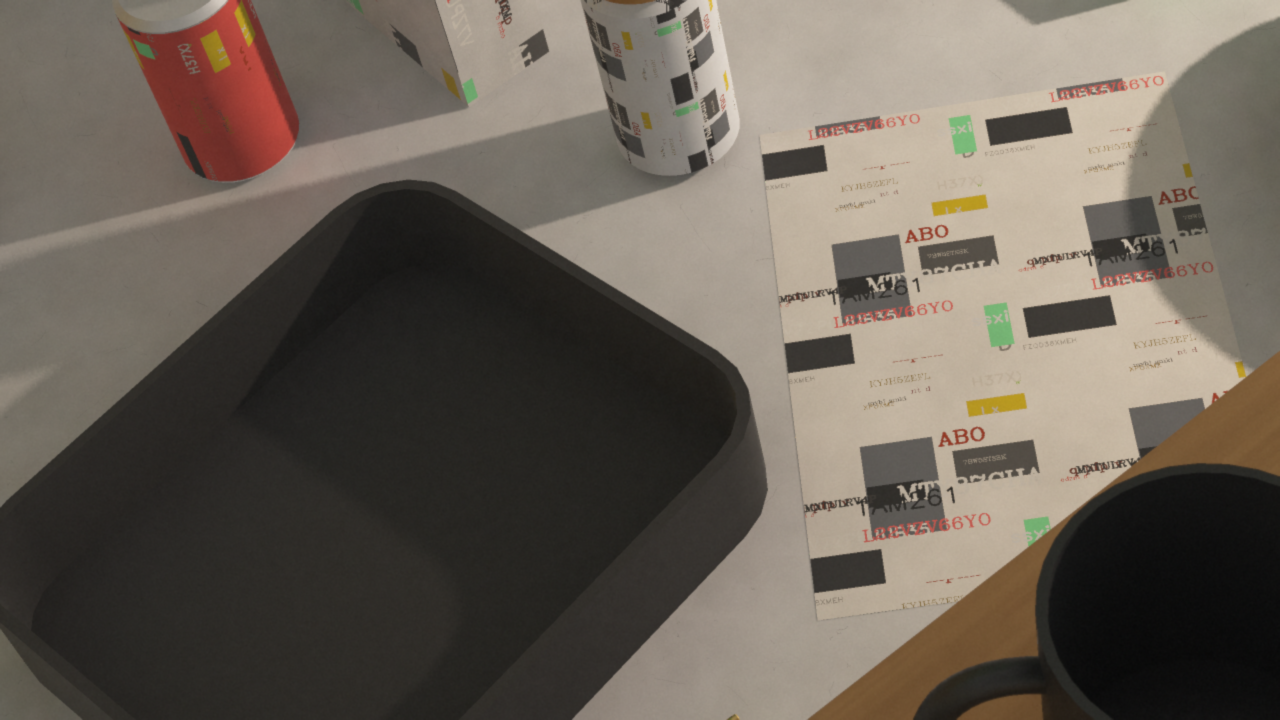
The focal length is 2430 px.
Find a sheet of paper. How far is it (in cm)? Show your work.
Pixel: (985, 325)
Endpoints: (789, 378), (1228, 310)
Span in pixels = sqrt((1228 - 789)^2 + (378 - 310)^2) = 444 px
Actual span: about 21.0 cm
Depth = focal length * actual span / span in pixels = 2430 * 21.0 / 444 = 114.9 cm
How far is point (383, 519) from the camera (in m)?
1.150
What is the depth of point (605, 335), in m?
1.169
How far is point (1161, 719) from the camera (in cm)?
70.6
